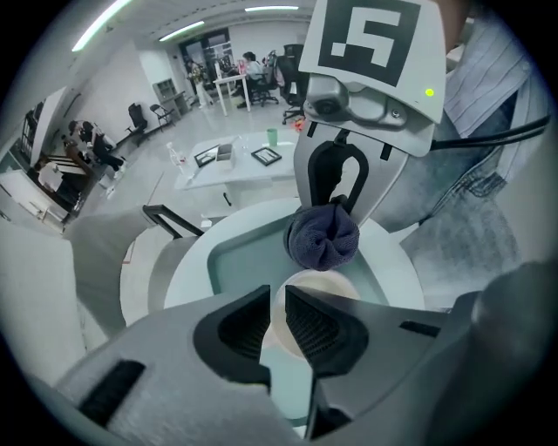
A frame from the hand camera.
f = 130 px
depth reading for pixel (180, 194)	1221 millimeters
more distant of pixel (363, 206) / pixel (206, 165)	Pixel (206, 165)
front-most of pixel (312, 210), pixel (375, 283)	Pixel (312, 210)
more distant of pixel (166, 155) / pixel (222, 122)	Pixel (222, 122)
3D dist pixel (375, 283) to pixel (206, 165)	911 millimeters
